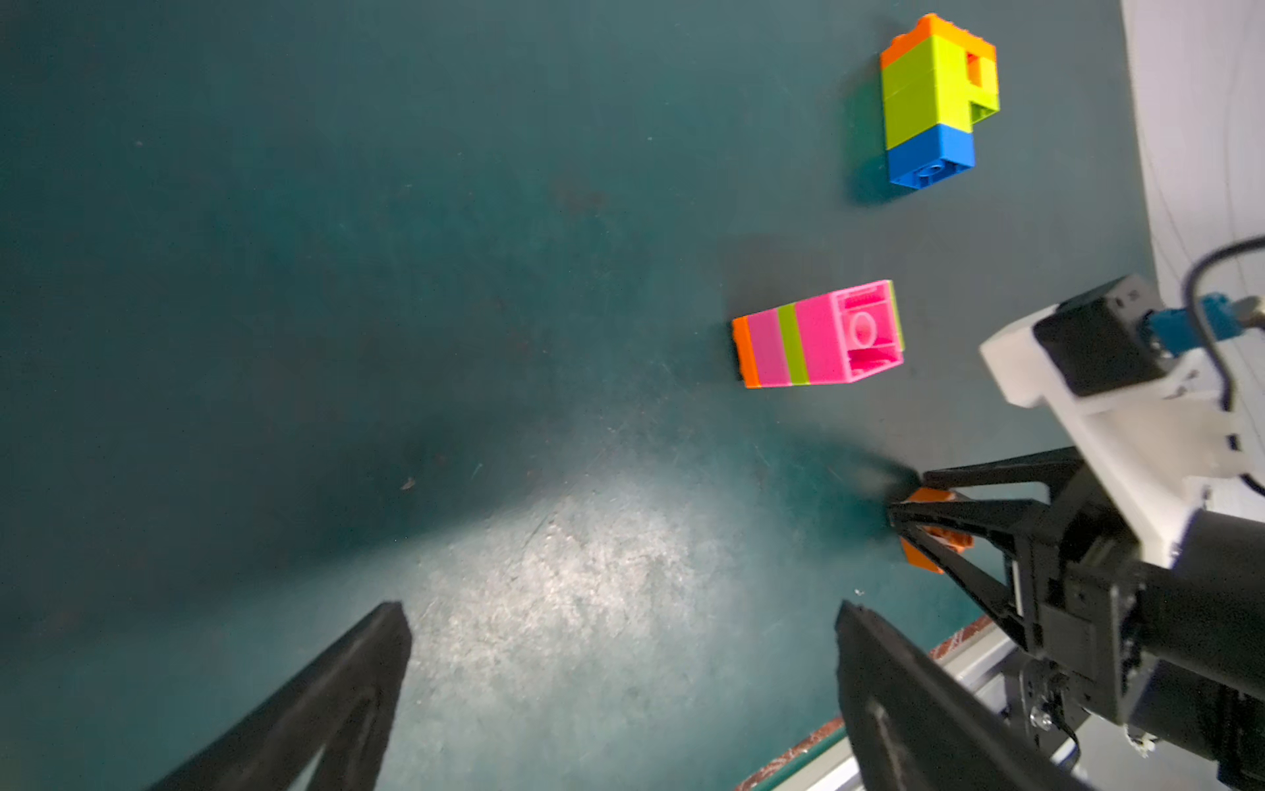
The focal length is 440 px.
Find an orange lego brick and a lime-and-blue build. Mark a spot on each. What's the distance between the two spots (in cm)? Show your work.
Orange lego brick: pixel (740, 322), depth ≈ 20.2 cm
Lime-and-blue build: pixel (937, 61), depth ≈ 23.9 cm
Offset in the image plane ≈ 18.1 cm
Depth offset = 23.9 - 20.2 = 3.7 cm
Total distance = sqrt(offset in the image plane^2 + depth offset^2) = sqrt(18.1^2 + 3.7^2) = 18.5 cm
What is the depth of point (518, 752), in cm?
16.0
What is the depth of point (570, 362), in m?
0.17
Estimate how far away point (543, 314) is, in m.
0.17
